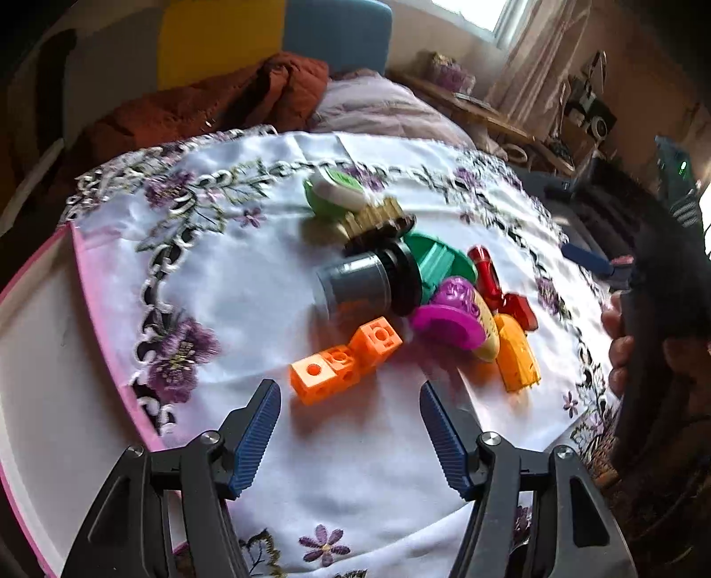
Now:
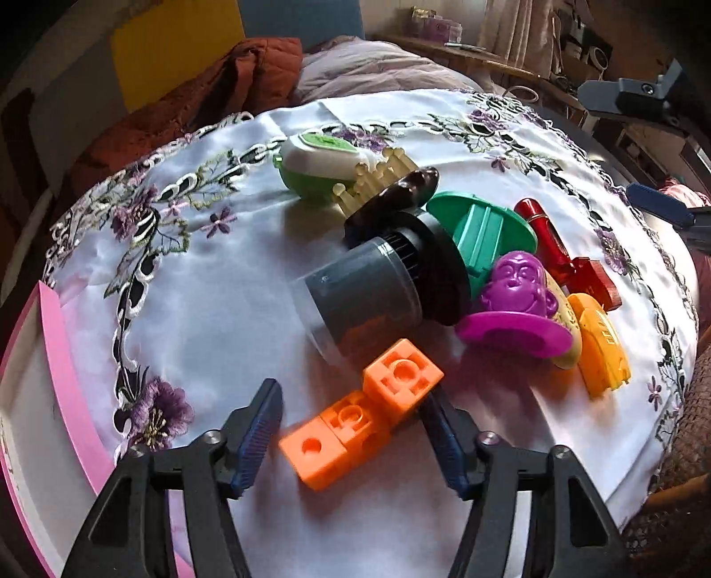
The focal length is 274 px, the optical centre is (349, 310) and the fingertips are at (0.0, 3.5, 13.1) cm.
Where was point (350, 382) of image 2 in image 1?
[336, 340]
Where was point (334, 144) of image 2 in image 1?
[349, 182]
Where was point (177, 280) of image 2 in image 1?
[213, 253]
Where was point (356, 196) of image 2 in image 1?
[358, 223]
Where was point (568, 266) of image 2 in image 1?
[498, 296]
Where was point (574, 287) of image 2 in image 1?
[501, 311]
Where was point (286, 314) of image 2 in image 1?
[299, 291]
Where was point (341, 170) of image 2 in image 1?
[351, 203]
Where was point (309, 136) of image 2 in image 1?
[332, 171]
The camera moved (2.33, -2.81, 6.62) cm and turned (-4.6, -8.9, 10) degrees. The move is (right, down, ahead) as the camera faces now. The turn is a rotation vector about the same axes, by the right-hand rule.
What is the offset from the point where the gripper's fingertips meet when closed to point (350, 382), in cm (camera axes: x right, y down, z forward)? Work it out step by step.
In image 1: (336, 340)
Lens distortion: small
Corrected for the turn = (336, 340) rotated by (4.6, 8.9, -10) degrees = (382, 316)
Parallax in y = 316 - 382 = -66 px
Pixels from centre = 316 - 310 = 6 px
Depth = (focal length * move down - pixels from centre * move ahead) / parallax = (274 * (-2.81) - 6 * 6.62) / (-66) = (-769.94 - 39.72) / (-66) = -809.66 / (-66) = 12.3 cm
Right of the camera = (x - centre x) * depth / focal length = (350 - 349) * 12.3 / 274 = 0.0 cm
Down from the camera = (y - centre y) * depth / focal length = (382 - 310) * 12.3 / 274 = 3.2 cm
From the fingertips = (right, down, depth) - fingertips = (0.0, 3.2, 12.3) - (0.0, 3.5, 13.1) = (0.0, -0.3, -0.8) cm
Is that point where the fingertips would close? yes
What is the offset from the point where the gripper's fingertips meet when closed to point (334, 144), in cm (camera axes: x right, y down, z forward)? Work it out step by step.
In image 1: (349, 182)
Lens distortion: large, but it mostly cancels out here
Corrected for the turn = (349, 182) rotated by (4.6, 8.9, -10) degrees = (367, 152)
Parallax in x = 367 - 334 = 33 px
Pixels from centre = 367 - 349 = 18 px
Depth = (focal length * move right - pixels from centre * move ahead) / parallax = (274 * 2.33 - 18 * 6.62) / 33 = (638.42 - 119.16) / 33 = 519.26 / 33 = 15.7 cm
Right of the camera ≈ -1.0 cm
Down from the camera ≈ -11.0 cm
From the fingertips = (right, down, depth) - fingertips = (-1.0, -11.0, 15.7) - (0.0, 3.5, 13.1) = (-1.0, -14.5, 2.6) cm
Is that point where the fingertips would close? no
